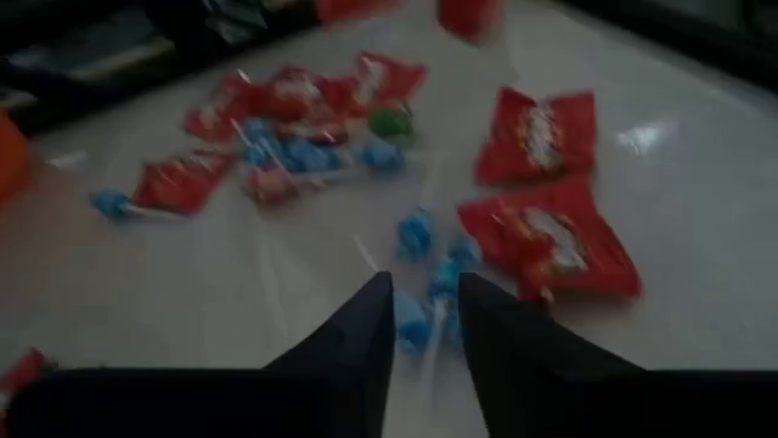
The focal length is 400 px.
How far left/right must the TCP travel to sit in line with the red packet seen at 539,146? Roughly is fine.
Right: 8 centimeters.
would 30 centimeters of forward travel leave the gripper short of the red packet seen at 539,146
No.
